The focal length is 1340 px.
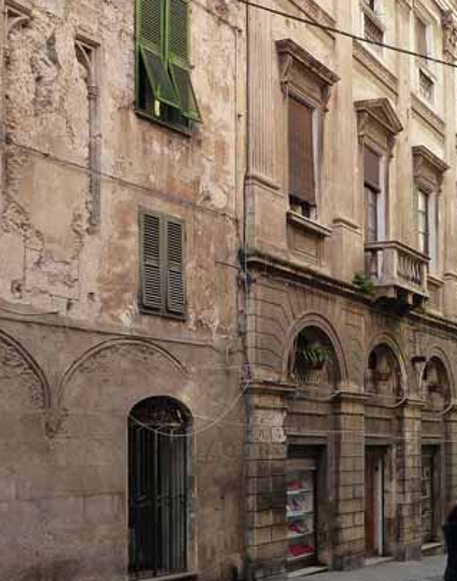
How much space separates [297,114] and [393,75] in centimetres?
559

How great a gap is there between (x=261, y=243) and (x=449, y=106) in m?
12.7

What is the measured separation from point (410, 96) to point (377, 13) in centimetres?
226

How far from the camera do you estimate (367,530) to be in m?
25.4

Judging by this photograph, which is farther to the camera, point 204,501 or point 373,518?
point 373,518

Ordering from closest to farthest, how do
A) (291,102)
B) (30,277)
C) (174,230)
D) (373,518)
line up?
(30,277) → (174,230) → (291,102) → (373,518)

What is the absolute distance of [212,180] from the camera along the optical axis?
743 inches

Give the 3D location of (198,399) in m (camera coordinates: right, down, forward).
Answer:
(-0.40, 1.46, 18.27)

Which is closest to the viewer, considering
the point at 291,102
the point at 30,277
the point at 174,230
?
the point at 30,277

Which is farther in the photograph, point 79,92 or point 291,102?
point 291,102

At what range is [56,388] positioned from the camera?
15168mm

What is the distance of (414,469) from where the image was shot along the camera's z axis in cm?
2693

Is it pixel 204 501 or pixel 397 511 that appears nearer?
pixel 204 501

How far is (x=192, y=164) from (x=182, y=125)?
59cm

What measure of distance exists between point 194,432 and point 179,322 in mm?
1514

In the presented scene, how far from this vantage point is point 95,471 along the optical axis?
52.1 ft

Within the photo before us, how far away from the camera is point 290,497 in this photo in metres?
21.5

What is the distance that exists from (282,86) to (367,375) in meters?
6.24

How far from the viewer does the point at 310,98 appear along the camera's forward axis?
22.4m

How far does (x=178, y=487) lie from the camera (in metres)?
18.0

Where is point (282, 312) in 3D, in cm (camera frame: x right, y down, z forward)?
(83, 33, 2062)

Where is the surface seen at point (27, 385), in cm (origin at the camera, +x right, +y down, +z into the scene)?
(-217, 102, 1472)

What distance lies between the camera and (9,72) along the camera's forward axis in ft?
48.0
